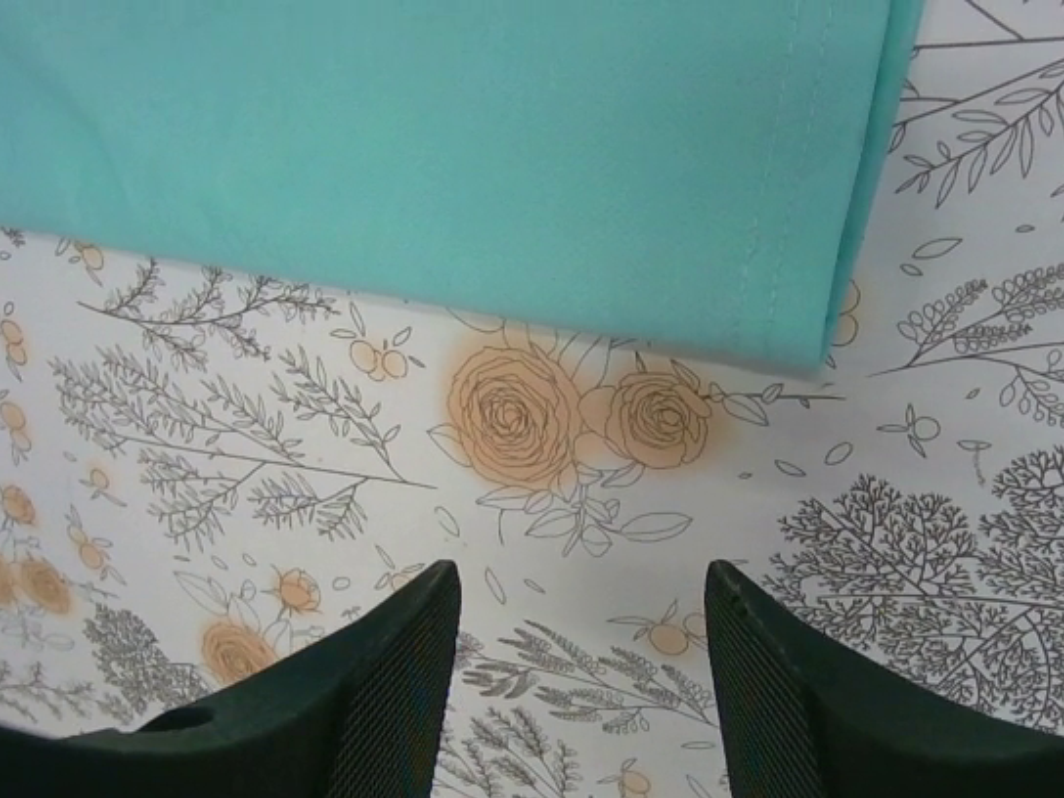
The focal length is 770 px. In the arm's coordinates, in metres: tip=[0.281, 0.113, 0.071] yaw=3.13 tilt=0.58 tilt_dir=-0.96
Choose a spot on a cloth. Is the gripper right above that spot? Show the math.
Cloth: pixel (650, 171)
Where the gripper would land: (665, 467)
Gap right in the image ≈ -0.006 m
Gap up in the image ≈ 0.072 m
Image right, in the arm's axes = (cos(yaw), sin(yaw)) = (cos(3.13), sin(3.13)) = (-1.000, 0.012)
Image up, in the arm's axes = (-sin(yaw), cos(yaw)) = (-0.012, -1.000)
Move = gap right · image right + gap up · image up = -0.006 · (-1.000, 0.012) + 0.072 · (-0.012, -1.000) = (0.005, -0.072) m
New position = tip + move = (0.281, 0.113) + (0.005, -0.072) = (0.286, 0.041) m
Length of the move = √(0.005² + (-0.072)²) = 0.072 m
Lined up (within 0.02 m)? 0.072 ≥ 0.02, so no
